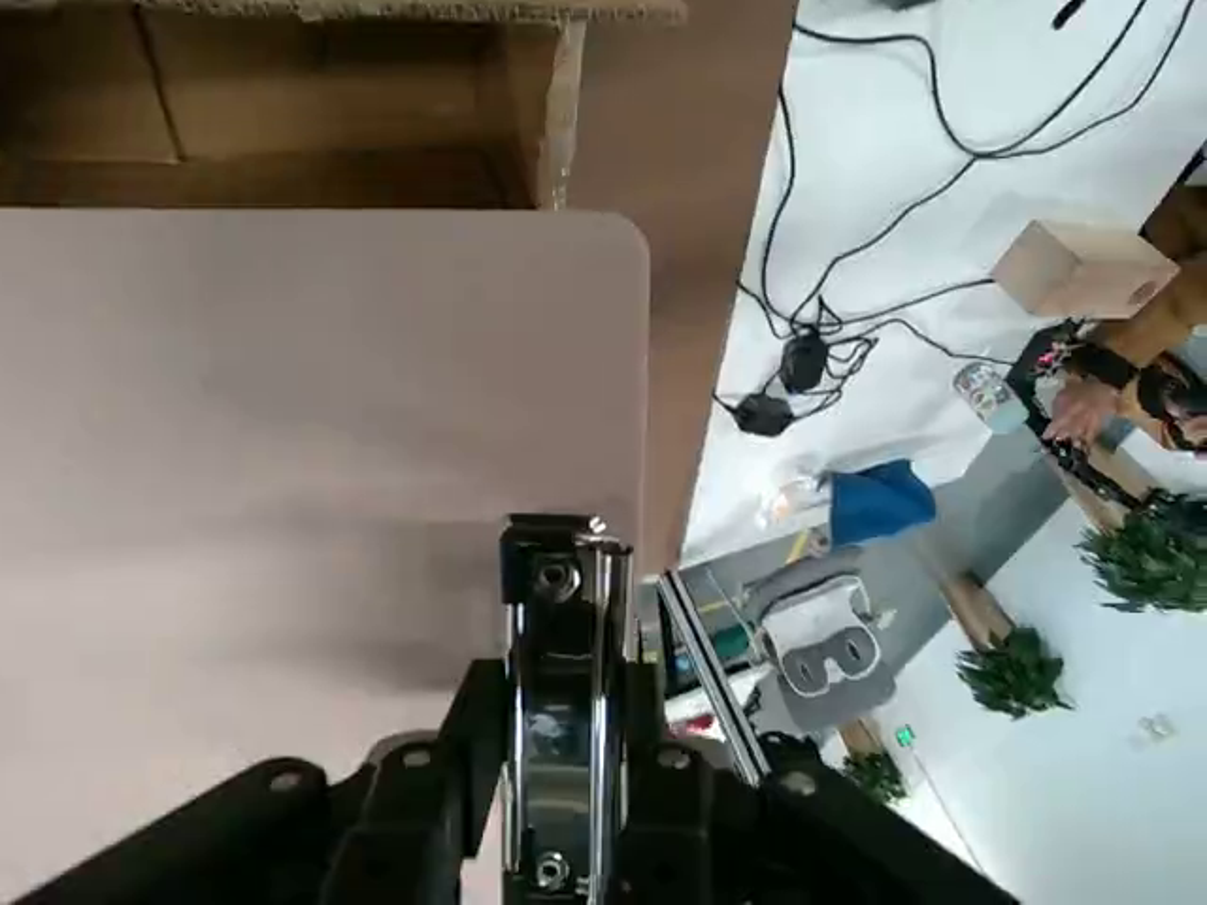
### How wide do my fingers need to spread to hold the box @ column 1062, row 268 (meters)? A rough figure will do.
0.12

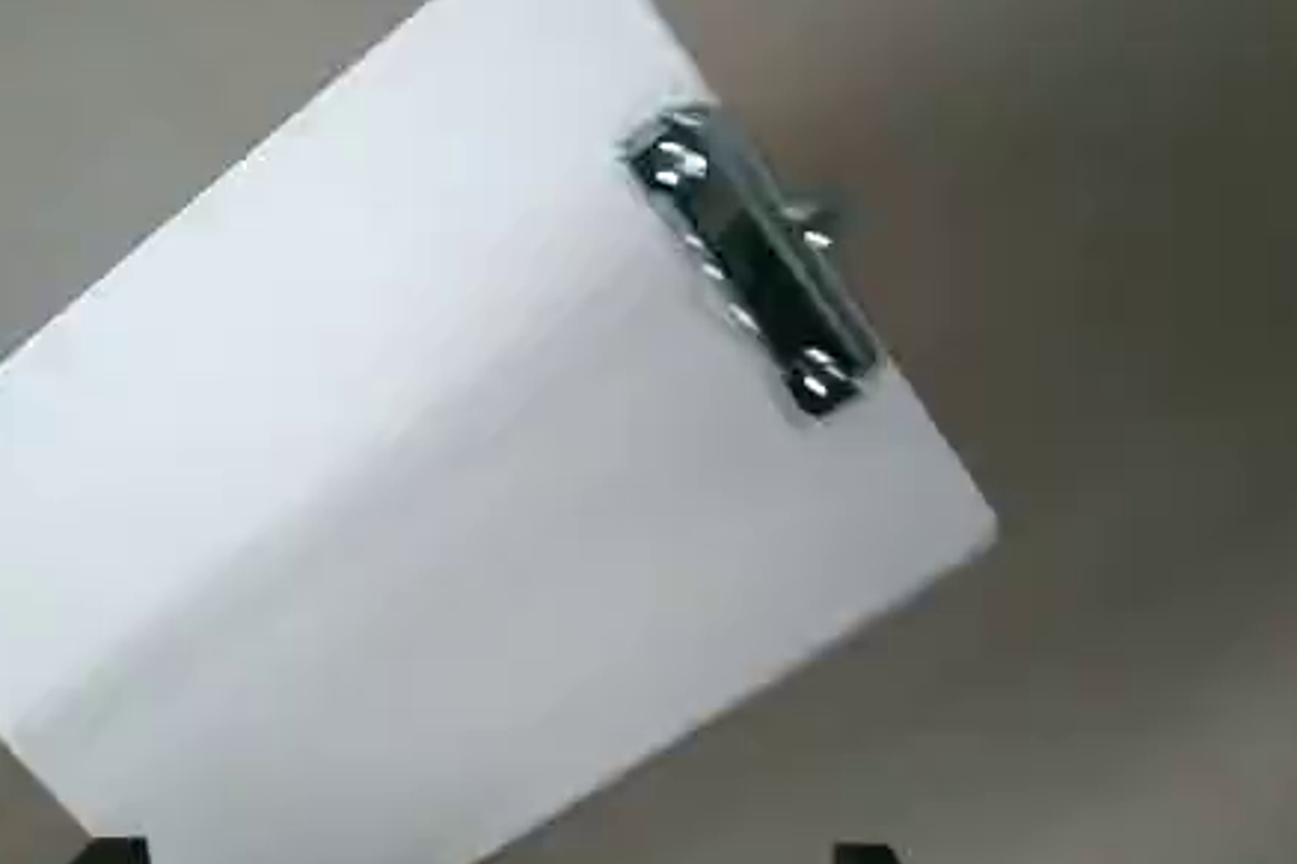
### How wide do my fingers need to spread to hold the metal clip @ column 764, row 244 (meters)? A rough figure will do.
0.04

